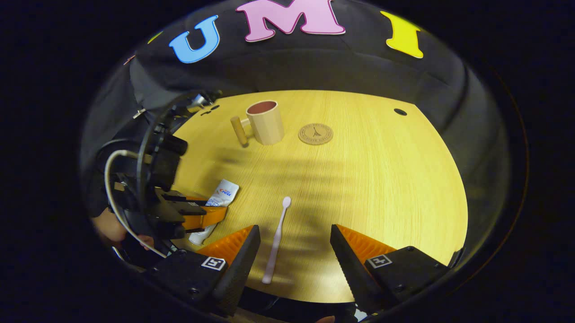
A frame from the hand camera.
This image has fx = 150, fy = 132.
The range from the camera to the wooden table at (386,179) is 24 centimeters.
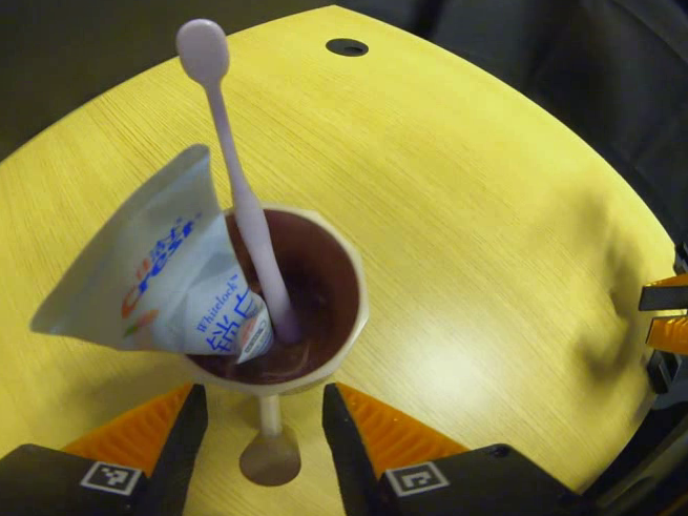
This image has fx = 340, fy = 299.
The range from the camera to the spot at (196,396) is 13 centimeters.
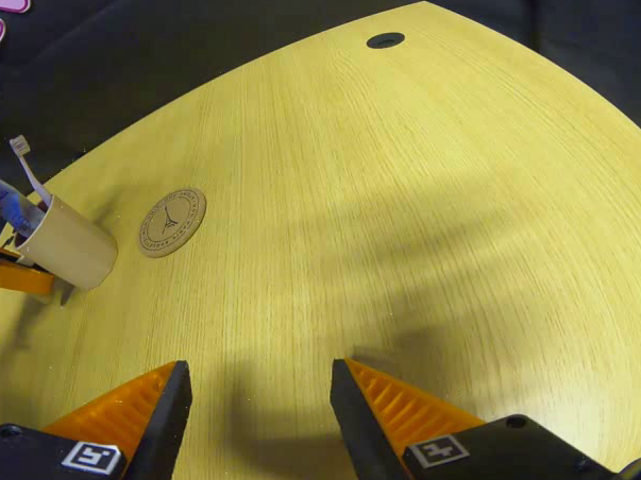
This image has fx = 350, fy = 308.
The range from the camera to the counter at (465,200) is 22 centimeters.
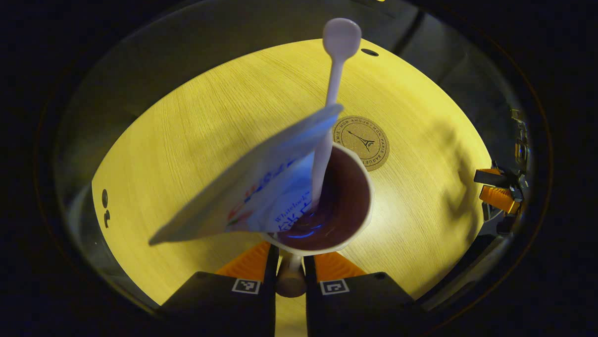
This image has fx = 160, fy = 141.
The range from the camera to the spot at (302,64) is 27 centimeters.
